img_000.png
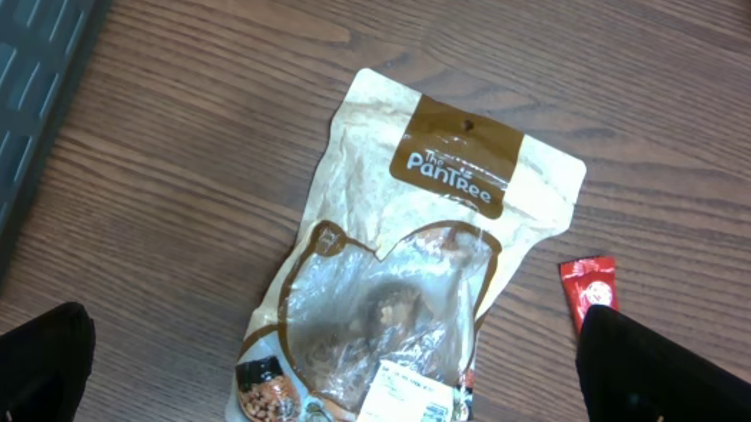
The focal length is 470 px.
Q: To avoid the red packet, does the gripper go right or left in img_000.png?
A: left
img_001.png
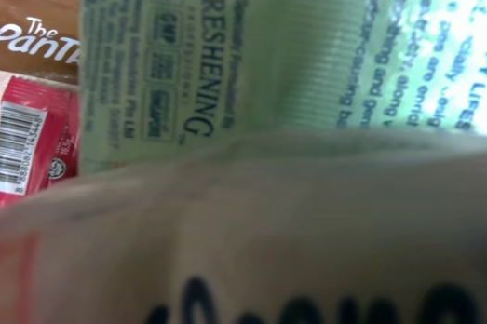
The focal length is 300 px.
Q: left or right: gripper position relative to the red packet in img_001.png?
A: right
